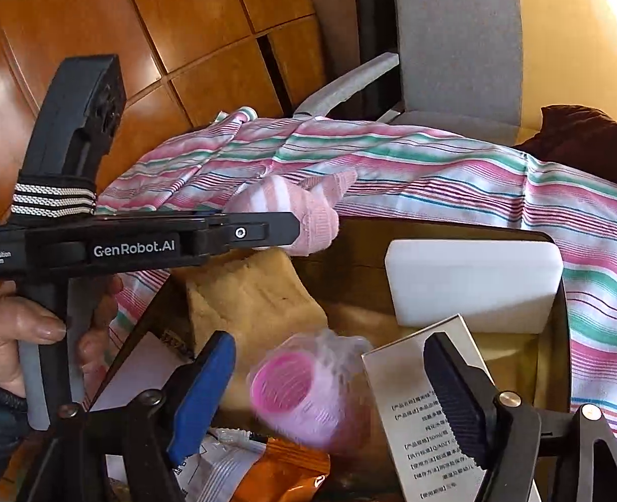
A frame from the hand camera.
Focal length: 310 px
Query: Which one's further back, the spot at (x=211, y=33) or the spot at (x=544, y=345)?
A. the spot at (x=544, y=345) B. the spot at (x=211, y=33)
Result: B.
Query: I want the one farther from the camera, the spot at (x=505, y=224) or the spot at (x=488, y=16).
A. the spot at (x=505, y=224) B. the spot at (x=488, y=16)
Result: B.
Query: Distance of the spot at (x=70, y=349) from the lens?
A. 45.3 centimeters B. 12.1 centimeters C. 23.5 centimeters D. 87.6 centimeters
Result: B.
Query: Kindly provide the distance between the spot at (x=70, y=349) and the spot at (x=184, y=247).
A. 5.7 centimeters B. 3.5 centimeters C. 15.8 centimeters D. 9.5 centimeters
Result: D.
